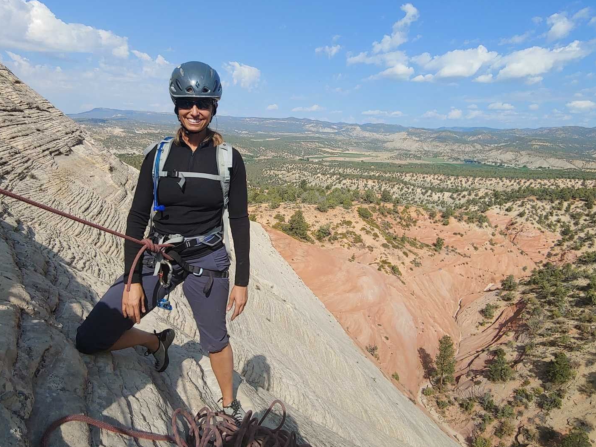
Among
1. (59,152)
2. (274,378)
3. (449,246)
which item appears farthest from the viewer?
(449,246)

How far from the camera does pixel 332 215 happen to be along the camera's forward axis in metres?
32.9

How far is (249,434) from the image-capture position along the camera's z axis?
10.2 feet

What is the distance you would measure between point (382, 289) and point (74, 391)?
2388 cm

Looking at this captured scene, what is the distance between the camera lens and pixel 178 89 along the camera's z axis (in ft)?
9.78

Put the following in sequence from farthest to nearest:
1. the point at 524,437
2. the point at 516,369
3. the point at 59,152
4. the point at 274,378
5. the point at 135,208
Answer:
1. the point at 516,369
2. the point at 524,437
3. the point at 59,152
4. the point at 274,378
5. the point at 135,208

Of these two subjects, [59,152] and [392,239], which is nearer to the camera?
[59,152]

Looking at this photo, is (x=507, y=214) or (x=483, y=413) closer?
(x=483, y=413)

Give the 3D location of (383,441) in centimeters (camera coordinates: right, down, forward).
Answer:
(181, 466, 796)

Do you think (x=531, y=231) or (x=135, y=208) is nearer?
(x=135, y=208)

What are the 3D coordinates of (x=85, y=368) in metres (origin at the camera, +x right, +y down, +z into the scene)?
(-1.82, 1.23, 3.00)

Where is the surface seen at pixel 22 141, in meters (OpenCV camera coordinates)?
(-6.98, -2.08, 8.43)

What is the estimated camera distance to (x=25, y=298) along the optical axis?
10.5 ft

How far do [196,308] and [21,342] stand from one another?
4.42 feet

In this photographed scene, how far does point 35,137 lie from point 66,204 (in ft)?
9.34

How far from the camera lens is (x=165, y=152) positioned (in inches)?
111

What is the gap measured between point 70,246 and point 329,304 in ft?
59.6

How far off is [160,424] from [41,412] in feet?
3.24

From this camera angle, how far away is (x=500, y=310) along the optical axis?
28.5 m

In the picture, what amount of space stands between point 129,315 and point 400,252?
105 ft

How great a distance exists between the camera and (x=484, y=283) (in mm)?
35289

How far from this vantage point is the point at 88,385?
2.93 meters

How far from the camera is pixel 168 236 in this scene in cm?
298
